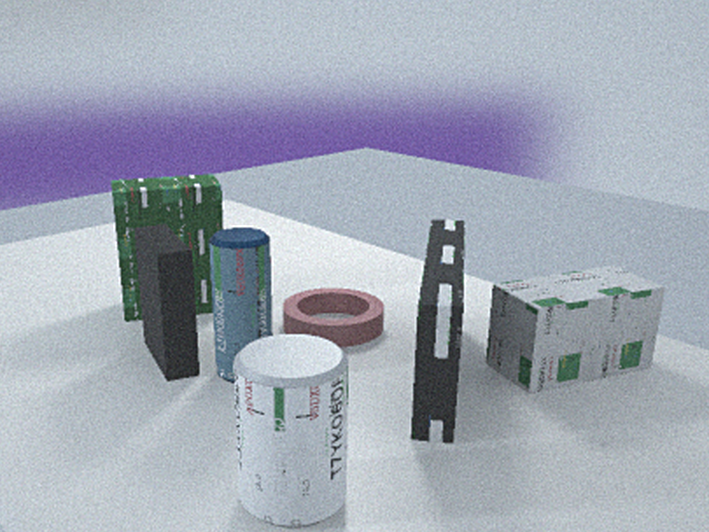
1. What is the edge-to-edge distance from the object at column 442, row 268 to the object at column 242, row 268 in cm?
13.2
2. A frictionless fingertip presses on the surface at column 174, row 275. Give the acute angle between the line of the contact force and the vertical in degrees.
90
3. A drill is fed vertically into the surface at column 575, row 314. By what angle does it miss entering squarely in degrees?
90
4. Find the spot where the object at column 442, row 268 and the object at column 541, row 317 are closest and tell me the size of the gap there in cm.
2.7
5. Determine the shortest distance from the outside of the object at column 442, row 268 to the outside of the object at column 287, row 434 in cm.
8.1
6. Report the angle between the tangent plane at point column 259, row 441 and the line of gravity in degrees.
0
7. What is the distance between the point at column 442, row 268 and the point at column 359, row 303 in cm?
20.5
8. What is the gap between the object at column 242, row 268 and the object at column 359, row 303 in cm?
5.9
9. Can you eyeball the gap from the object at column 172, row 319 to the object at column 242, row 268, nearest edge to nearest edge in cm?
1.5
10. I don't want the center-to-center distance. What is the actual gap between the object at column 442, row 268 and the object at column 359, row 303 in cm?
4.2
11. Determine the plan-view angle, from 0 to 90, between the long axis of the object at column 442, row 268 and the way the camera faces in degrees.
7
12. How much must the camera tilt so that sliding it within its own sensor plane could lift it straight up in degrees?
19
